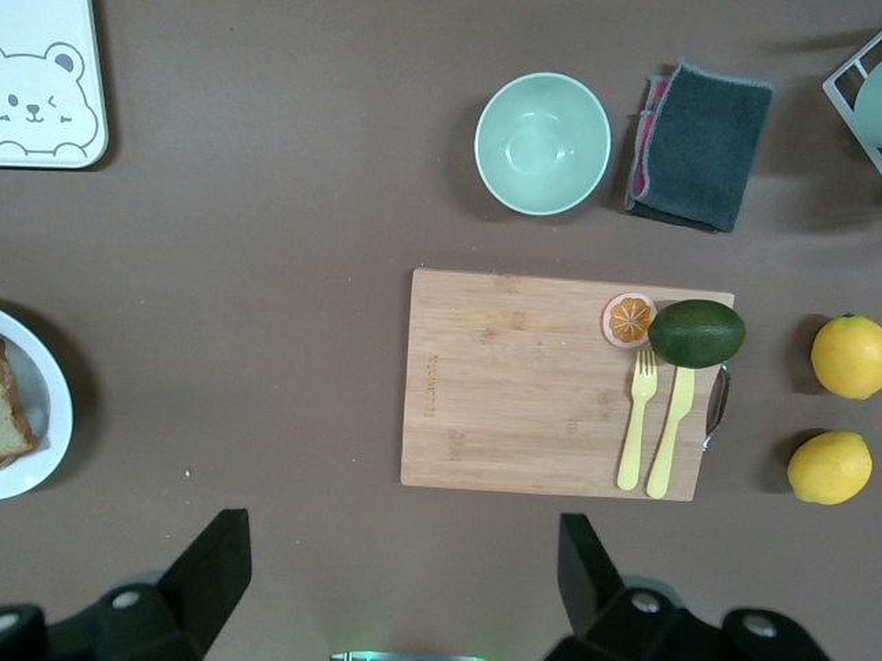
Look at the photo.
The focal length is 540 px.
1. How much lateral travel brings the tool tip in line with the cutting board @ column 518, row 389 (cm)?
Right: 9.3 cm.
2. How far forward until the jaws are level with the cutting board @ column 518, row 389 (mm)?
Roughly 393 mm.
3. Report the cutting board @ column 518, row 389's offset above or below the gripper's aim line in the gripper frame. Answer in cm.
Down: 4.5 cm.
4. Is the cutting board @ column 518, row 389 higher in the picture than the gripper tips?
Yes.
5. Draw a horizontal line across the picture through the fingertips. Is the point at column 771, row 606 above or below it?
Below.
